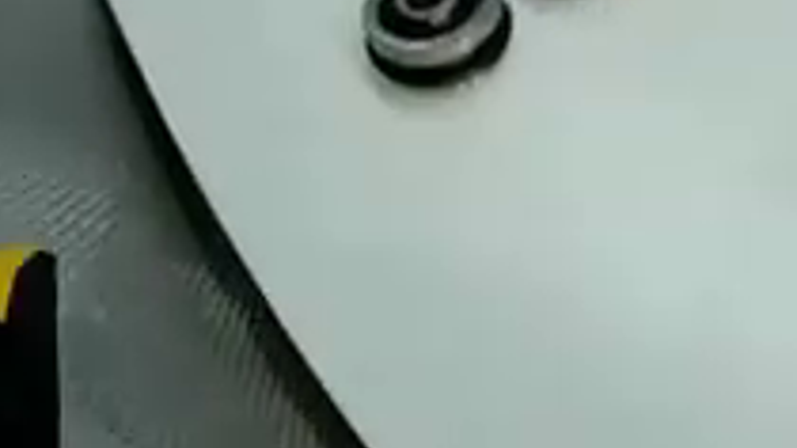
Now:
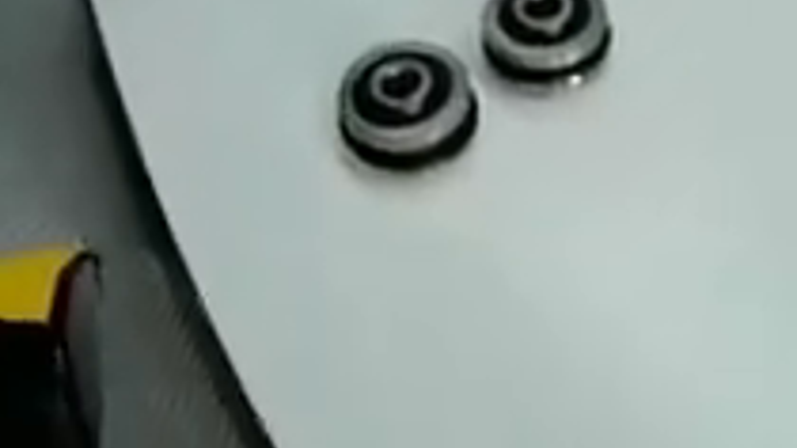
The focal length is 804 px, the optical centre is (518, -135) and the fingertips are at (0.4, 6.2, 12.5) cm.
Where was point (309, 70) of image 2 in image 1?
out of view
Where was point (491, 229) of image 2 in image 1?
[530, 139]
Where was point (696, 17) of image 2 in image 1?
out of view
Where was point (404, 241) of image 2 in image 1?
[439, 158]
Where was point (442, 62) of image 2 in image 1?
out of view
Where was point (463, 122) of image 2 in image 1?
[495, 30]
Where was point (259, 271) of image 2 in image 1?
[294, 205]
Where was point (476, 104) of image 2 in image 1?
[507, 9]
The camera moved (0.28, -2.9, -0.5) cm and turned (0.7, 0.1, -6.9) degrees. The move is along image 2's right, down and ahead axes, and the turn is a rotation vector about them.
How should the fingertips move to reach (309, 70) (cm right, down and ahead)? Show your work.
In image 1: out of view, so can't triangulate
Depth by eye ≈ 26.5 cm
Right of the camera ≈ -7.2 cm
Down from the camera ≈ 7.1 cm
Offset = (right, down, depth) − fingertips = (-7.2, 7.1, 26.5) − (0.4, 6.2, 12.5) = (-7.6, 0.9, 14.0) cm
Would closing now pinch that exact spot? no
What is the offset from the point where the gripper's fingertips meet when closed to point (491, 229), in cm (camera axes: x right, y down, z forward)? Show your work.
In image 1: (530, 139)
Lens distortion: too large to triangulate
Depth by eye ≈ 21.1 cm
Right of the camera ≈ -0.8 cm
Down from the camera ≈ 10.3 cm
Offset = (right, down, depth) − fingertips = (-0.8, 10.3, 21.1) − (0.4, 6.2, 12.5) = (-1.2, 4.1, 8.6) cm
Would closing now pinch that exact spot? no
